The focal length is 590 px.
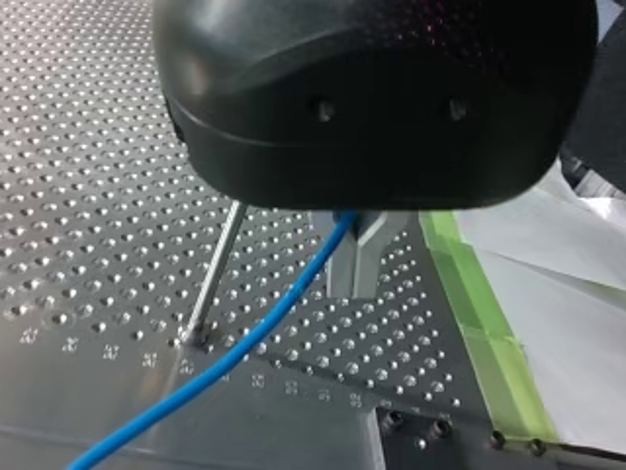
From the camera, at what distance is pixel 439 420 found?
343 mm

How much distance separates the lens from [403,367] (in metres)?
0.38

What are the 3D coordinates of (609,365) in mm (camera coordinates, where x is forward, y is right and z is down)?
(482, 240, 105)

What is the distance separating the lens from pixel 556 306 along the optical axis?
523 millimetres

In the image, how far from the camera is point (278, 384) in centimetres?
33.1

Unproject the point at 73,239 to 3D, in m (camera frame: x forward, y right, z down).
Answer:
(0.366, -0.148, 0.003)

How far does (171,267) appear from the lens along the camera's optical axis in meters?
0.37

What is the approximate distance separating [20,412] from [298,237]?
0.24 m

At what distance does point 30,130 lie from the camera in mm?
433

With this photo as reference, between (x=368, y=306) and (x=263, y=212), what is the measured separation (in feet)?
0.37

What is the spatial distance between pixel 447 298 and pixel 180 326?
220 millimetres

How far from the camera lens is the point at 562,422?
0.40m

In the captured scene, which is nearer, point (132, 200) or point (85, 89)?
point (132, 200)

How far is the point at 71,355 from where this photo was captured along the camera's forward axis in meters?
0.30

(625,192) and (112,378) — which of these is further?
(625,192)

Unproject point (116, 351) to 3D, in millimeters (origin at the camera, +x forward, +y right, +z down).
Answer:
(308, -102, 61)

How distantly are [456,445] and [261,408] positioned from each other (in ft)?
0.39

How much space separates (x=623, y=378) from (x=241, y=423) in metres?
0.33

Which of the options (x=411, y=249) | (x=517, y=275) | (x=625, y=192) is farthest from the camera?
(x=625, y=192)

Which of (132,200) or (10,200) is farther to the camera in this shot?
(132,200)

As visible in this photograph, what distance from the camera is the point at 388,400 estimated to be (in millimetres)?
353

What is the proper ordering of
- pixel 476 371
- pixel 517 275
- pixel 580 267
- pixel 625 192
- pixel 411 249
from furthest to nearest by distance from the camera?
1. pixel 625 192
2. pixel 580 267
3. pixel 517 275
4. pixel 411 249
5. pixel 476 371

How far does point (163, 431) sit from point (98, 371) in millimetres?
46
